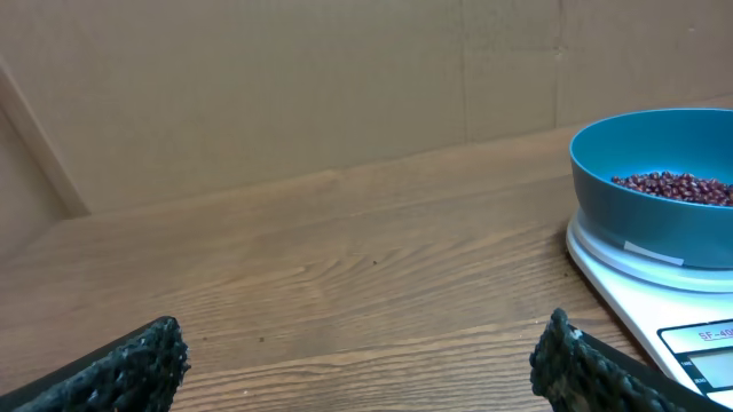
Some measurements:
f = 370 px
the point at x=155, y=82/the point at x=643, y=164 farther from lens ... the point at x=155, y=82
the point at x=457, y=101 distance from the point at x=155, y=82 ... 453 mm
measured depth of the point at x=349, y=380 ... 271 mm
